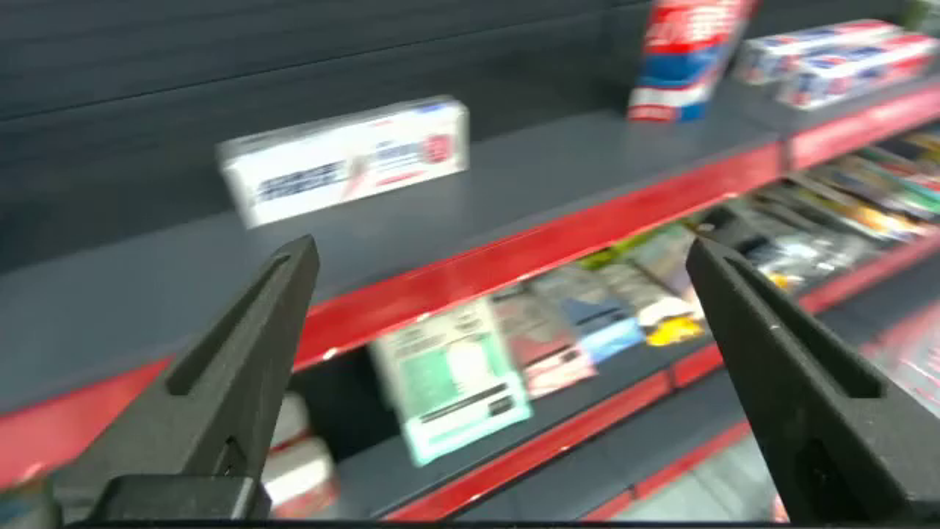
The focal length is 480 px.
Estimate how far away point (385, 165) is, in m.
0.423
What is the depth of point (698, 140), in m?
0.483
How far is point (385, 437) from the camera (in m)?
0.707
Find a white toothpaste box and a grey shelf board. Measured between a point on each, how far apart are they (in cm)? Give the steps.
White toothpaste box: pixel (345, 159), depth: about 41.3 cm
Grey shelf board: pixel (131, 307), depth: about 36.0 cm
Gap across the image: about 19.2 cm
Depth gap = 41.3 - 36.0 = 5.3 cm
Total distance = sqrt(gap across the image^2 + depth gap^2) = sqrt(19.2^2 + 5.3^2) = 19.9 cm
